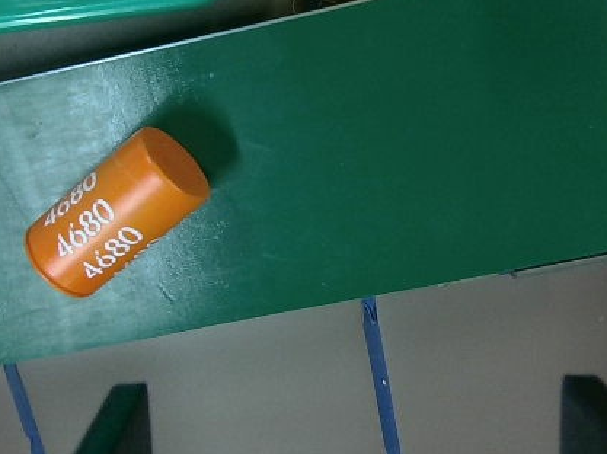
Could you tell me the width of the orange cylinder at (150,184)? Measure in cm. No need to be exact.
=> 4cm.
